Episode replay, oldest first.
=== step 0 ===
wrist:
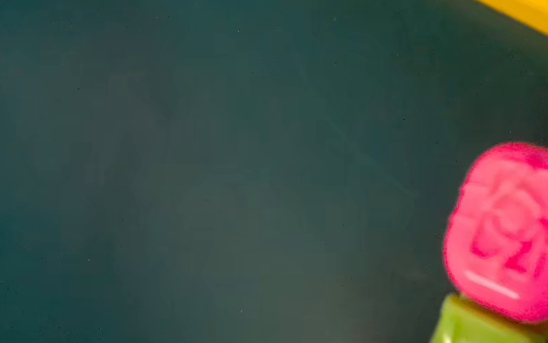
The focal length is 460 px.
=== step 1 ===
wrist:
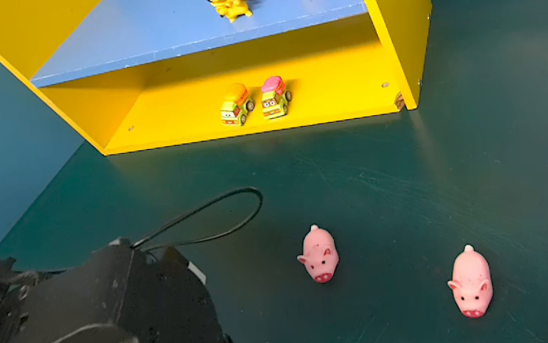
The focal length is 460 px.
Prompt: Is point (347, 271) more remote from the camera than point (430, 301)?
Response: yes

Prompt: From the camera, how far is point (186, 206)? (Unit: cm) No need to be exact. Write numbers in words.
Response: sixty-three centimetres

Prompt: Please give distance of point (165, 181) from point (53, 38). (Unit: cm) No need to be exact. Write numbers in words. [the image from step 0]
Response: fifteen centimetres

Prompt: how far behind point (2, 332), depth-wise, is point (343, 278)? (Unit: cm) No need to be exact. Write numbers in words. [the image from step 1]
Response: nineteen centimetres

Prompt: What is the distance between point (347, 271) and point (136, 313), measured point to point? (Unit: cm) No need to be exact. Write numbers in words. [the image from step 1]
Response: twenty-four centimetres

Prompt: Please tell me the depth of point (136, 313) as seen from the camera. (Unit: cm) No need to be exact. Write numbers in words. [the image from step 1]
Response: twenty-five centimetres

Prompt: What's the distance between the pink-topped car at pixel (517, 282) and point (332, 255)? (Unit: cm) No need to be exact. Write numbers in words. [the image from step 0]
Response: seven centimetres

